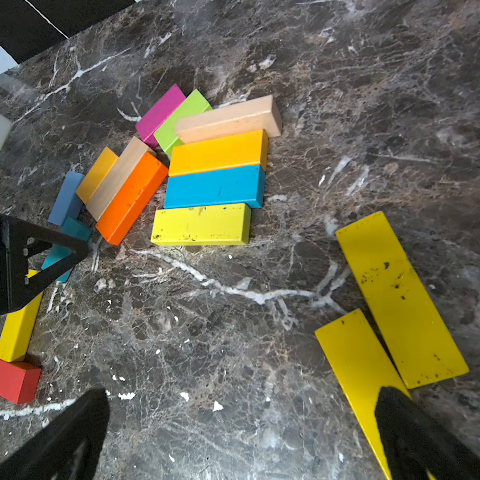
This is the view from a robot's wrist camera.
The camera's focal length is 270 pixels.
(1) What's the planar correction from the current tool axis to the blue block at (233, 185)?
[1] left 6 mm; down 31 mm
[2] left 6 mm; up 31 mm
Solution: 2
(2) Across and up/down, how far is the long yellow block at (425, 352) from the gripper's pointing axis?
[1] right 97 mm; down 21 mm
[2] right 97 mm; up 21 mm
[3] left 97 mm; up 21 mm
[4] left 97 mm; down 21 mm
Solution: 1
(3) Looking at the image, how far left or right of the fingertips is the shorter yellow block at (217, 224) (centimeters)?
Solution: Left 1.9 cm
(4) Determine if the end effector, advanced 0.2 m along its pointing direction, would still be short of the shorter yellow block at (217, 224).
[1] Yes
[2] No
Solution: 2
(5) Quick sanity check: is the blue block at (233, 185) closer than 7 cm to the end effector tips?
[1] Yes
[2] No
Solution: 2
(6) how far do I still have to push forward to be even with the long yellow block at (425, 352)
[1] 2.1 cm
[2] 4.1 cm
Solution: 2
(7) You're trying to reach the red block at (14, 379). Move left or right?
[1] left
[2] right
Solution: 1
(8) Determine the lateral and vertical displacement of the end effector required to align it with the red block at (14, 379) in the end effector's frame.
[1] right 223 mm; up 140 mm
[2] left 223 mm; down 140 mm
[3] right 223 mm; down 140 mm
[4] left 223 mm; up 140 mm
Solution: 2
